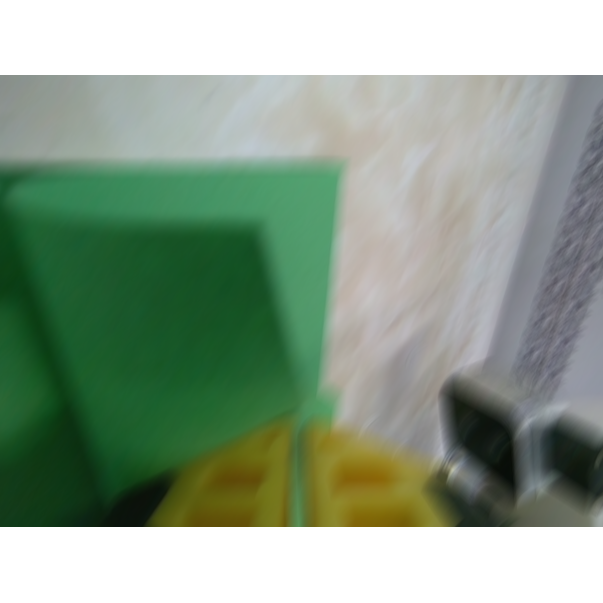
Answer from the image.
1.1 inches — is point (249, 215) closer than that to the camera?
nope
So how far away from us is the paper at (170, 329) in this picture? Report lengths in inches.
2.3
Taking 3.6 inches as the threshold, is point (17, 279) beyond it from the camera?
nope
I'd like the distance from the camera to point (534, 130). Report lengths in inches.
13.2
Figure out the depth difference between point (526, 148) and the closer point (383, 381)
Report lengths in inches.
6.3
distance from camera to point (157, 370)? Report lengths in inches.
2.3
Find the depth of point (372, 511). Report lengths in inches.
2.3
